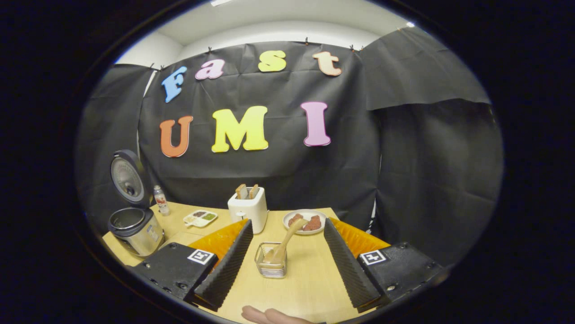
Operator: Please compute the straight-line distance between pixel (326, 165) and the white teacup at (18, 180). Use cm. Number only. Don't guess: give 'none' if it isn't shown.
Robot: none
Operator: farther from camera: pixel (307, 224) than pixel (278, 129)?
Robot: no
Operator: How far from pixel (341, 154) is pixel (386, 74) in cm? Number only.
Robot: 74.6
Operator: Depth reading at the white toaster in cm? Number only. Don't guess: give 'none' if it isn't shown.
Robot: 51.6
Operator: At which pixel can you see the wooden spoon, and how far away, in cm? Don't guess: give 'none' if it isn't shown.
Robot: (290, 232), 33.3 cm
